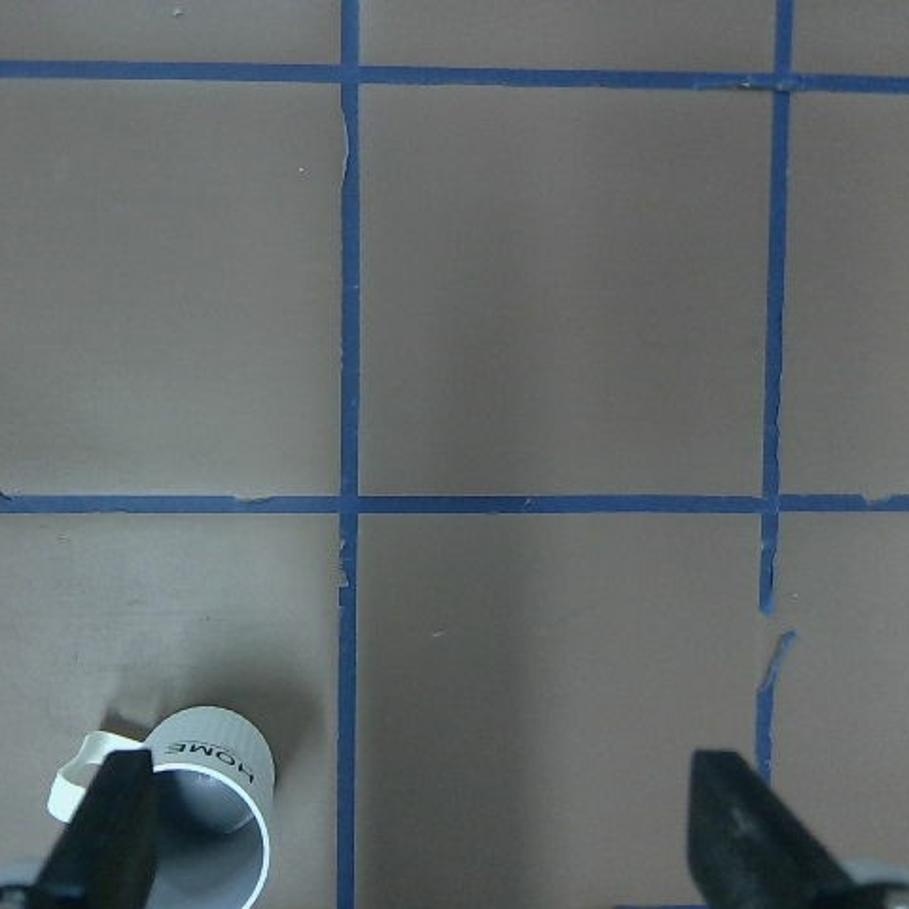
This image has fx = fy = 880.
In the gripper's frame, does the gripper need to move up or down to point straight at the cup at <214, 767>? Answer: down
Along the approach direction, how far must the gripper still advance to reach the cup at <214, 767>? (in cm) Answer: 23.6 cm
